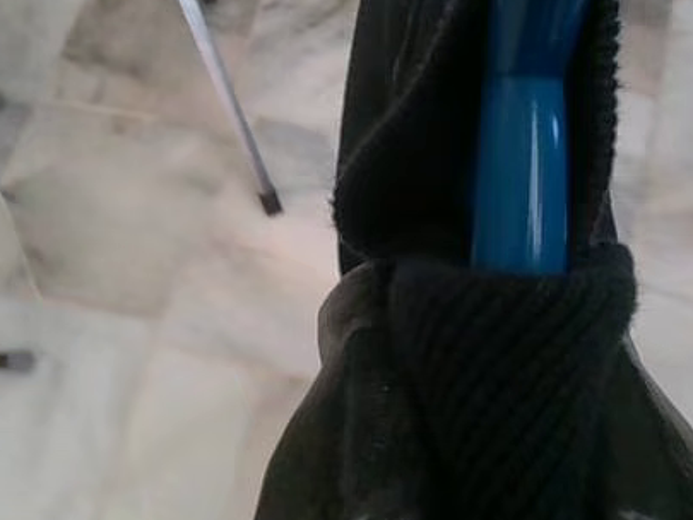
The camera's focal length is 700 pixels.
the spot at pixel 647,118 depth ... 0.886 meters
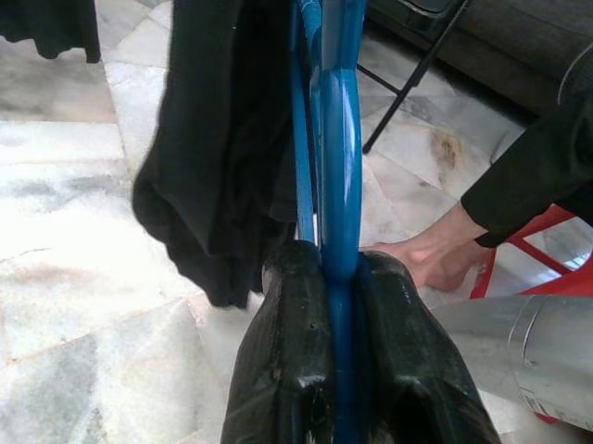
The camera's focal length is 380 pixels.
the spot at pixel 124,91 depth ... 0.950 meters
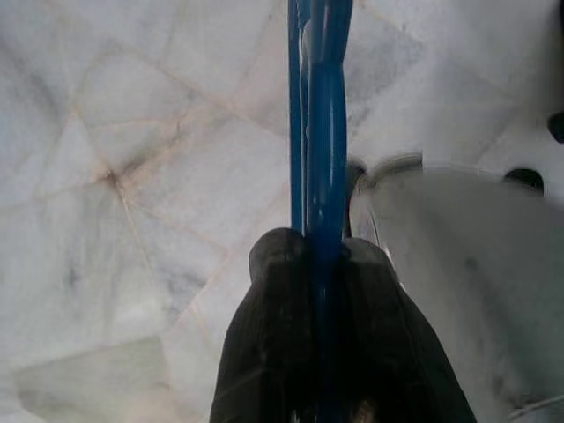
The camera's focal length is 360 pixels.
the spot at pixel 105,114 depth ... 0.627 meters
